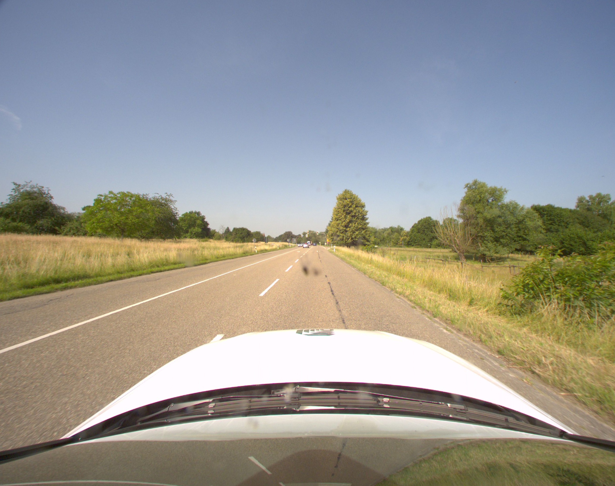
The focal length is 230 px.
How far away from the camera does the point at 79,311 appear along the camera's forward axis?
201 inches

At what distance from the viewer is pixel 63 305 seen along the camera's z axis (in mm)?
5688

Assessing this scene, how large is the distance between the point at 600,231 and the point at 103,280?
300ft

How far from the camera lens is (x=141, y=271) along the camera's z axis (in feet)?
37.9

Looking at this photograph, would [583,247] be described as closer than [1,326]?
No

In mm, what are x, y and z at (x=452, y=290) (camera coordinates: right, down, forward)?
(4633, 1575, 7558)

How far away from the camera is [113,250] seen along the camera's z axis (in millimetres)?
21401

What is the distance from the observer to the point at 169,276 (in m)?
11.0

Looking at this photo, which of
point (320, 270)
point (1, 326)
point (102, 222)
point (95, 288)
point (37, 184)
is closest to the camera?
point (1, 326)

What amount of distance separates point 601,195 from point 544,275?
108217 millimetres

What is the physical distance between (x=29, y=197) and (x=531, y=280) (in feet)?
246

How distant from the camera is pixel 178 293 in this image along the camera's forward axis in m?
6.99

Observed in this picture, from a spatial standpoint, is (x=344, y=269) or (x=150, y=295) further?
(x=344, y=269)

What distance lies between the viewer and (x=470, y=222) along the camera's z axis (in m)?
51.5

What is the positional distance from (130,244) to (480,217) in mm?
57503

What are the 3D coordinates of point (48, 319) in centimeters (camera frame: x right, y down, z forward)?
(-532, 156, 464)

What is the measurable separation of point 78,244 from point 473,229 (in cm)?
6106

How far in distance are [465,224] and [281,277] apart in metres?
50.4

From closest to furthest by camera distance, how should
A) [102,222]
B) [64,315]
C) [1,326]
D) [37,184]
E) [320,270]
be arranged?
[1,326] < [64,315] < [320,270] < [102,222] < [37,184]

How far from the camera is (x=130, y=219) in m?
30.6

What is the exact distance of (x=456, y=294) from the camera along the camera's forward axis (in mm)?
7349

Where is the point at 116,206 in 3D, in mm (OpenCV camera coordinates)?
(-25621, -4497, 30129)

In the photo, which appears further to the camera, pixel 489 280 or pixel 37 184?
pixel 37 184
